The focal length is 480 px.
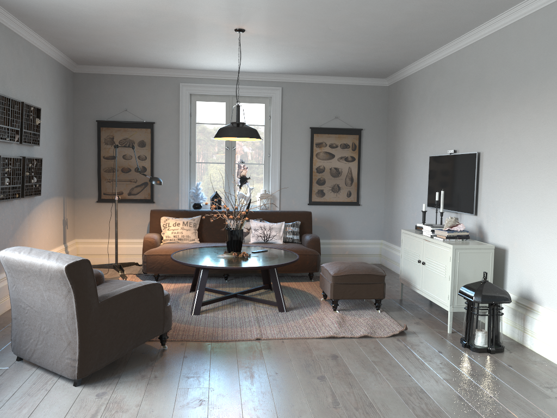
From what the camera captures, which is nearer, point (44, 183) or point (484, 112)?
point (484, 112)

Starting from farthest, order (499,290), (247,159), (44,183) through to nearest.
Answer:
(247,159)
(44,183)
(499,290)

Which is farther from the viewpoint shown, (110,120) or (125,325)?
(110,120)

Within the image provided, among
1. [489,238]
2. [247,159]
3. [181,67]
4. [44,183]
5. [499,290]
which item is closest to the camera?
[499,290]

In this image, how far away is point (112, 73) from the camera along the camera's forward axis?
665cm

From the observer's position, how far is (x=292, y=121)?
23.0 feet

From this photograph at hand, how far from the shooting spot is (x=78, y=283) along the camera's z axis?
2.90m

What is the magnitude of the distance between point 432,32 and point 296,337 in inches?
126

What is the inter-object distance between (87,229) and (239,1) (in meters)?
4.16

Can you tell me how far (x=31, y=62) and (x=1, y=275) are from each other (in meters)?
2.27

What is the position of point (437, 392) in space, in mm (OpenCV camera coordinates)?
(980, 1154, 2982)

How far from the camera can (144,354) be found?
3514 millimetres

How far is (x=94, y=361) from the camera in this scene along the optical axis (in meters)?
3.02

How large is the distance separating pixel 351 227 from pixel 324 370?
411cm

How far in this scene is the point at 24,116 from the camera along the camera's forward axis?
479cm

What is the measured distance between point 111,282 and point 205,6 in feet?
7.96

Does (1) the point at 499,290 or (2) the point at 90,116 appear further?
(2) the point at 90,116

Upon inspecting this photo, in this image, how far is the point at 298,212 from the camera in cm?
653

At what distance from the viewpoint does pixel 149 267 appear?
5617mm

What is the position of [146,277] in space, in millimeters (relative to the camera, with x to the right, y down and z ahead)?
(-1609, 871, 5882)

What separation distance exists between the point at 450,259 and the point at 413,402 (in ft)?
5.14

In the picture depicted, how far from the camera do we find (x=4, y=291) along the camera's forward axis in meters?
4.45

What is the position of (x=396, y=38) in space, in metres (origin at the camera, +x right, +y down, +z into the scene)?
(1.22, -1.72, 4.96)
